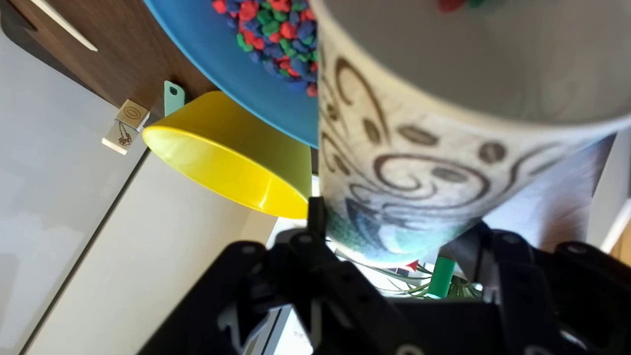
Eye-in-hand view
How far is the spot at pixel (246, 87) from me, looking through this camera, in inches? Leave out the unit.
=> 6.9
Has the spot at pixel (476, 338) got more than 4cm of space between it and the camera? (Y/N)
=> Y
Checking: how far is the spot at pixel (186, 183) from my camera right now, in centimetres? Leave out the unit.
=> 178.7
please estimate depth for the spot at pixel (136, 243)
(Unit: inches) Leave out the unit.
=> 65.2
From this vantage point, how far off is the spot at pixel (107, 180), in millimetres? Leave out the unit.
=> 1619
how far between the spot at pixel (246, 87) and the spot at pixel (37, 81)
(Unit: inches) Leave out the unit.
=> 68.8
